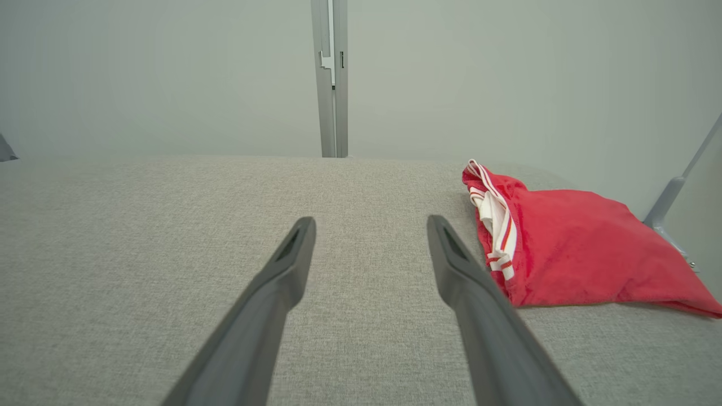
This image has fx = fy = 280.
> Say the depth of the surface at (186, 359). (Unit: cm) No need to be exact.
18 centimeters, roughly.
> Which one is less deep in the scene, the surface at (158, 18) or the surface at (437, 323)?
The surface at (437, 323) is closer.
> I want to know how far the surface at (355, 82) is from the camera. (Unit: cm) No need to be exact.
About 68 centimeters.
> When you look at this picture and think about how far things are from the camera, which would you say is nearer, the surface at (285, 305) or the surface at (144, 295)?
The surface at (285, 305), it seems.
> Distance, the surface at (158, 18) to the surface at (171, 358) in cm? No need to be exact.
I get 75 centimeters.
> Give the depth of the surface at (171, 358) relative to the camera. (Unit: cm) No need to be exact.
That's 18 centimeters.
